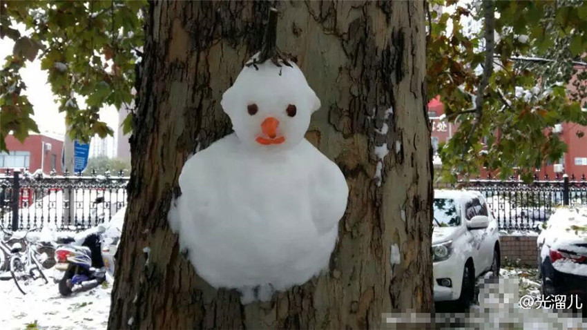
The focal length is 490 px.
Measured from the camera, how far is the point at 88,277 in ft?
22.3

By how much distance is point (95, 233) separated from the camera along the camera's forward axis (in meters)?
7.13

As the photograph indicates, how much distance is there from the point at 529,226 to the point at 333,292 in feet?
34.3

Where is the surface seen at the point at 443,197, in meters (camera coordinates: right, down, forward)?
(2.15, 0.46, 7.03)

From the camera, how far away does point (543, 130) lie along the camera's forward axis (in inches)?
200

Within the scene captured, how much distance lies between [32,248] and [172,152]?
22.2 feet

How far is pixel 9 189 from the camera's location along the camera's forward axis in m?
9.68

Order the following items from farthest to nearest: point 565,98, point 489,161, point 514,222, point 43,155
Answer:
point 43,155
point 514,222
point 489,161
point 565,98

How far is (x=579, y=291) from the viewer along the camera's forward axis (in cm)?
507

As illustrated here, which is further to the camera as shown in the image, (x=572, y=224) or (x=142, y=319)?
(x=572, y=224)

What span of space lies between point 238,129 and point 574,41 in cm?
269

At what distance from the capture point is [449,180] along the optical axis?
21.8 feet

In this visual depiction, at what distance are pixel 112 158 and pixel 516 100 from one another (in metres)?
44.1

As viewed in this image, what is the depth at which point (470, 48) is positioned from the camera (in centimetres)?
448

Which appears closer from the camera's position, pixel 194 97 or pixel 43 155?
pixel 194 97

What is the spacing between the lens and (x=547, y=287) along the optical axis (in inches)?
211

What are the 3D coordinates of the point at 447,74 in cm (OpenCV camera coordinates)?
(144, -84, 457)

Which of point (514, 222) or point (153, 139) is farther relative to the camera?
point (514, 222)

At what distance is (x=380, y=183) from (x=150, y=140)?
2.21 ft

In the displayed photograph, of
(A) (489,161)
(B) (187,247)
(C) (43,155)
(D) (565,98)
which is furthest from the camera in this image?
(C) (43,155)

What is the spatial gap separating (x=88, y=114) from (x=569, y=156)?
25.2 m

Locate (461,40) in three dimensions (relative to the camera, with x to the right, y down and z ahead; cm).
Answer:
(153, -113, 444)

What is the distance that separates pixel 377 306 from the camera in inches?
52.2
